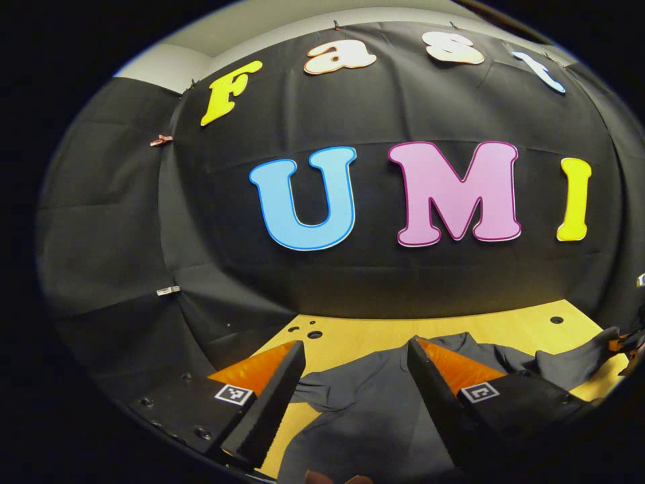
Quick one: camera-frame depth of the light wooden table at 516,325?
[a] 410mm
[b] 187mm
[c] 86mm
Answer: a
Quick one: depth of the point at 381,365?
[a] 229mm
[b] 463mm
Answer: b
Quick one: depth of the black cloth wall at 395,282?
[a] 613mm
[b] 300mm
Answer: a
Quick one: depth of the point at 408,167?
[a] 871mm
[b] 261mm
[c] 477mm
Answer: c
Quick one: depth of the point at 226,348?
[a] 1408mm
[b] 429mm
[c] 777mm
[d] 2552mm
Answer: c
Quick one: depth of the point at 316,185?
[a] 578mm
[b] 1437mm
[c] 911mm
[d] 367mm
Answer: a
